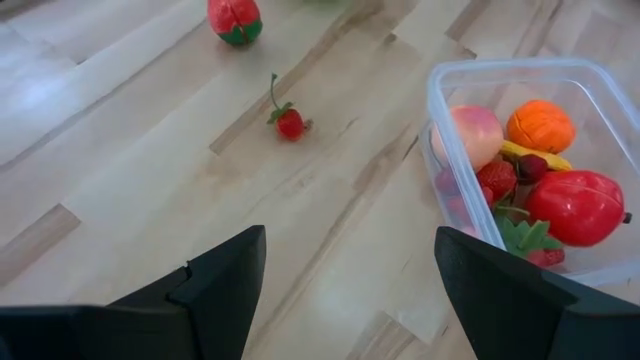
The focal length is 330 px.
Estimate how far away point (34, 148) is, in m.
0.235
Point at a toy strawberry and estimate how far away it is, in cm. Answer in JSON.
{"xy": [234, 14], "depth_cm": 26.9}
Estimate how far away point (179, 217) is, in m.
0.233
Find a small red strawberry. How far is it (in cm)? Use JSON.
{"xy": [292, 128], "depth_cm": 26.1}
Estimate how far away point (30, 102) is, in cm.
24.8
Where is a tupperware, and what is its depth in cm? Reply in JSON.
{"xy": [563, 75], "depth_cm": 27.8}
